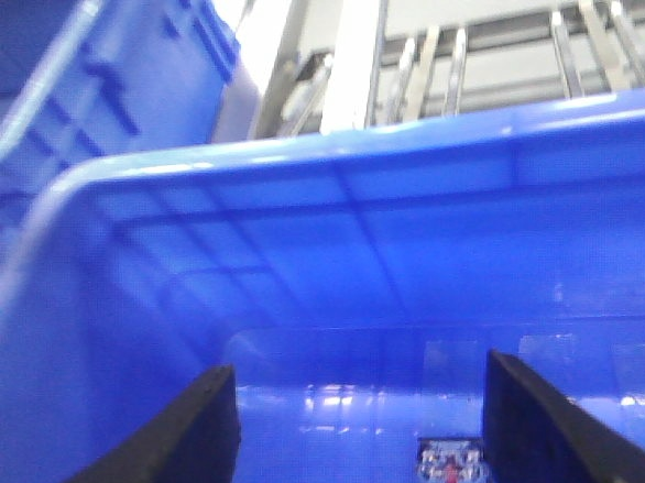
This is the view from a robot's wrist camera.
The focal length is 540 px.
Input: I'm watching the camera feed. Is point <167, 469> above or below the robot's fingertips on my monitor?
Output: below
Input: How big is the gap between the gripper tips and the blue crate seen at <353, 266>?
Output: 173mm
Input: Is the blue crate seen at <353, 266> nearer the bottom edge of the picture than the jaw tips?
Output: no
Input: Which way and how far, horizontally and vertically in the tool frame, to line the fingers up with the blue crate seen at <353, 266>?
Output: left 2mm / down 38mm
